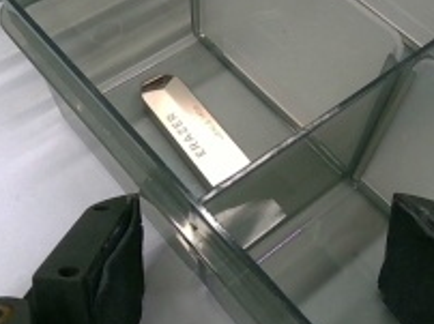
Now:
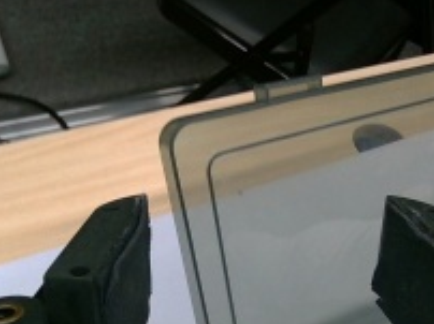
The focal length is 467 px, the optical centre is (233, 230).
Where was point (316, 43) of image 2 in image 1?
out of view
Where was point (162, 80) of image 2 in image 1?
out of view
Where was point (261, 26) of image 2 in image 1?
out of view
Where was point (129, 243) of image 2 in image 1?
on the gripper
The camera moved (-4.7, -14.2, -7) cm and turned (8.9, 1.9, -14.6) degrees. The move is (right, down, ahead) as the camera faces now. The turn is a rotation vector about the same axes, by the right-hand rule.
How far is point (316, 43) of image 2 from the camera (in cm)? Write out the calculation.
In image 1: out of view, so can't triangulate
Depth by eye ≈ 78.7 cm
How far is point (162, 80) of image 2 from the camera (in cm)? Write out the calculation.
In image 1: out of view, so can't triangulate
Depth by eye ≈ 130.3 cm
